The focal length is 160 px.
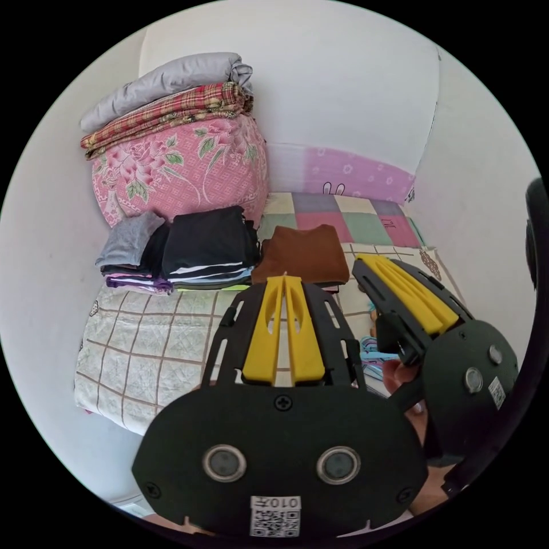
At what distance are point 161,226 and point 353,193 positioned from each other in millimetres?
1651

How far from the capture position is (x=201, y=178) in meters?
0.634

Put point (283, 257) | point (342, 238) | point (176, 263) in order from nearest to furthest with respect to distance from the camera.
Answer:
1. point (176, 263)
2. point (283, 257)
3. point (342, 238)

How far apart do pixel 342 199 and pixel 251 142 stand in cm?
101.7

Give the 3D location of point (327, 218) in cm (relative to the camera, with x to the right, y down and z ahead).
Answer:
(39.9, -48.4, 119.1)

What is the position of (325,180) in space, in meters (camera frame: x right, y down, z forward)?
(0.442, -0.924, 1.302)

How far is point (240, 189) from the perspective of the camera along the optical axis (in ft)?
2.428

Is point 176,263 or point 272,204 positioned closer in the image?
point 176,263

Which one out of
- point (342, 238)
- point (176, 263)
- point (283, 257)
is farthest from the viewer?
point (342, 238)

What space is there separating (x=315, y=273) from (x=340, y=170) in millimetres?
1199

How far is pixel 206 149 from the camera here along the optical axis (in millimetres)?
531

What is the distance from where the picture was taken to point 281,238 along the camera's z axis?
2.490ft

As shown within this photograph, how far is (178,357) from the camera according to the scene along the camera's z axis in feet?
1.923

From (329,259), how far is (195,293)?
69.6cm

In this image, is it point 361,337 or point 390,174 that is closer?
point 361,337

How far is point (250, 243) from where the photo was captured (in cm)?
60.6

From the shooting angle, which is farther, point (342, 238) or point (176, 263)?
point (342, 238)

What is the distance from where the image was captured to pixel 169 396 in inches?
18.57

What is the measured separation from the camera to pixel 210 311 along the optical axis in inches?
28.74

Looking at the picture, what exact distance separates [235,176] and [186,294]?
2.188 ft

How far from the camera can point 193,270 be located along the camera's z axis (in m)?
0.579

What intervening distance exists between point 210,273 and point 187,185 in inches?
19.15

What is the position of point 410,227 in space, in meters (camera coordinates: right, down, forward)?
(1.312, -0.515, 1.212)
